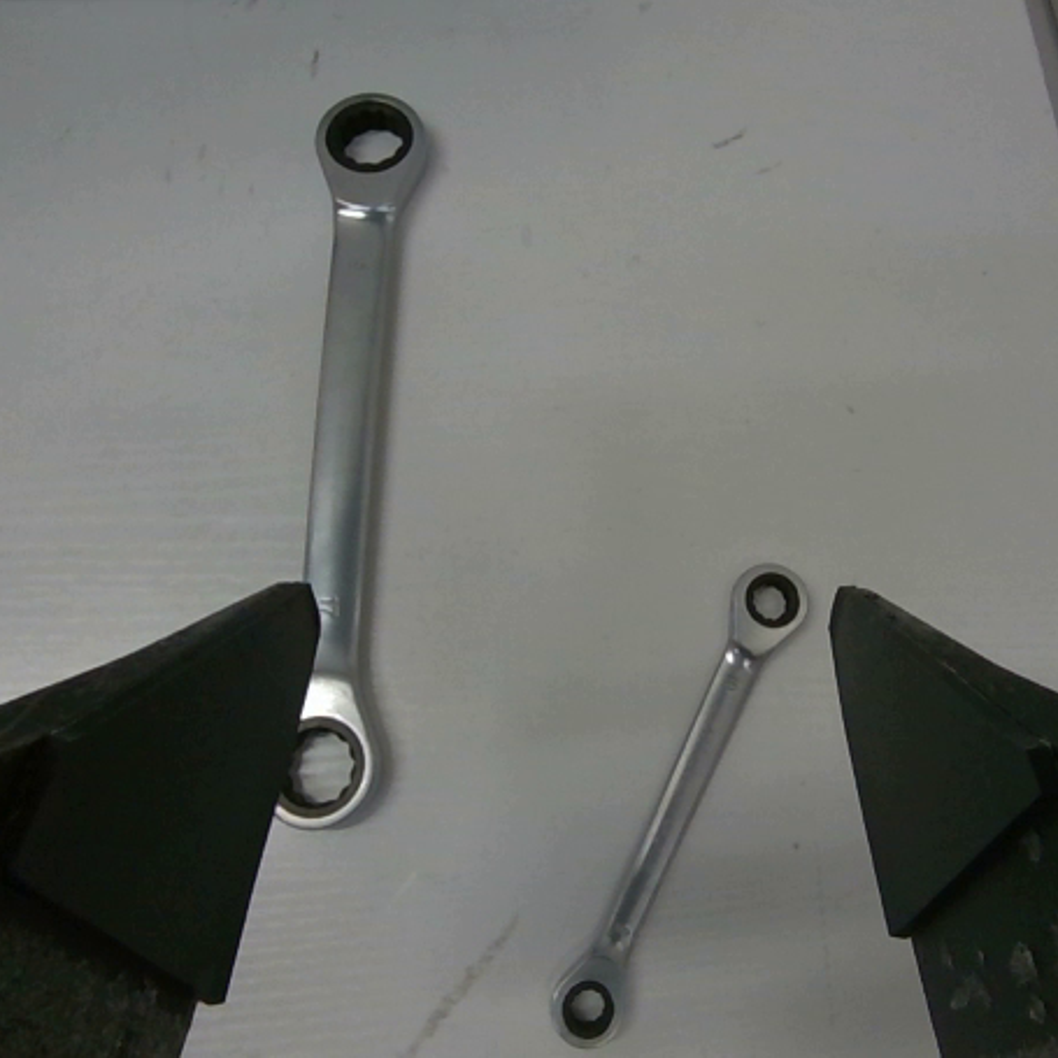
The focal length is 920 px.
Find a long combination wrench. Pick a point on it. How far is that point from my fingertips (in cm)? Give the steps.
Where the fingertips would meet: pixel (568, 610), depth ≈ 14.9 cm
Long combination wrench: pixel (368, 191), depth ≈ 29.5 cm
Ahead = object depth - fingertip depth = 29.5 - 14.9 = 14.6 cm
Right of the fingertips ≈ -7.1 cm
Down from the fingertips ≈ -11.7 cm
Straight-line distance = sqrt(ahead^2 + right^2 + down^2) = sqrt(14.6^2 + (-7.1)^2 + (-11.7)^2) = 20.0 cm
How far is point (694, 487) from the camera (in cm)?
28.2
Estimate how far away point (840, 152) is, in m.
0.323
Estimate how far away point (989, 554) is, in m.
0.283
